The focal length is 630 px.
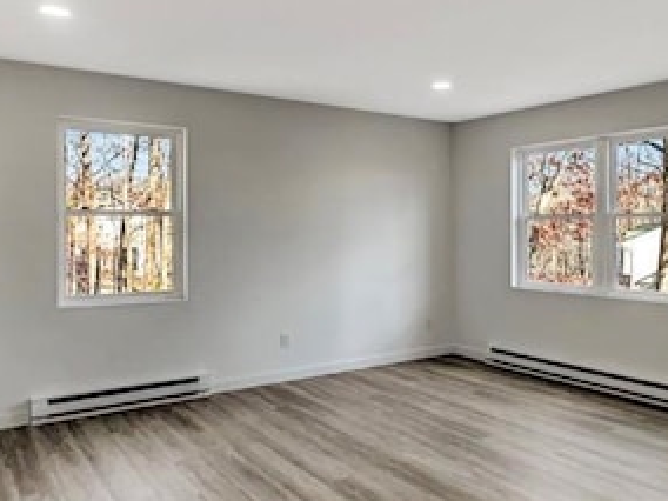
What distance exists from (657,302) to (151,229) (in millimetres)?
3942

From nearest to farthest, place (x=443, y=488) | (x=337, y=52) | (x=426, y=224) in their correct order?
(x=443, y=488) < (x=337, y=52) < (x=426, y=224)

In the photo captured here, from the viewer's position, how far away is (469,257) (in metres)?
6.37

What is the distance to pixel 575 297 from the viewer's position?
17.3 ft

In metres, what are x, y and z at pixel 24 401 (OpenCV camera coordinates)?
(-2.04, 0.99, 4.49)

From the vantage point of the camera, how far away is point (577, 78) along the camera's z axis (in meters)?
4.46

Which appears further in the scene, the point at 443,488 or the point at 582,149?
the point at 582,149

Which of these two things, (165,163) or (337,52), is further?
(165,163)

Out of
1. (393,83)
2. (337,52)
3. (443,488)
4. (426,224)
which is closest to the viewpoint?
(443,488)

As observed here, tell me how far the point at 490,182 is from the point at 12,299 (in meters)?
4.18

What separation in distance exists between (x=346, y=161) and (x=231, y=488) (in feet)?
10.7

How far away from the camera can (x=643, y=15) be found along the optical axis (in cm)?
308

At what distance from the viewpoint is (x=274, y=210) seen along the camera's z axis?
5.45 m

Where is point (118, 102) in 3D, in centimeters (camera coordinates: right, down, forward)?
(-156, -111, 475)

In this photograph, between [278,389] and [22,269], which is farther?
[278,389]

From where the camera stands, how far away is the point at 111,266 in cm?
488

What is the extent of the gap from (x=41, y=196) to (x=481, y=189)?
3898 millimetres

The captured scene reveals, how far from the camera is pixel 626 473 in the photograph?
3.36 m

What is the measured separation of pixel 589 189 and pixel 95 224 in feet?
13.2

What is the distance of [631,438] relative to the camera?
3.90m

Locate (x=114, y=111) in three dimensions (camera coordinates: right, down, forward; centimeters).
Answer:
(-159, -104, 474)

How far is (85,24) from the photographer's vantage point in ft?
11.6

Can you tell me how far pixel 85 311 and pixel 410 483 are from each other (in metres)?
2.66
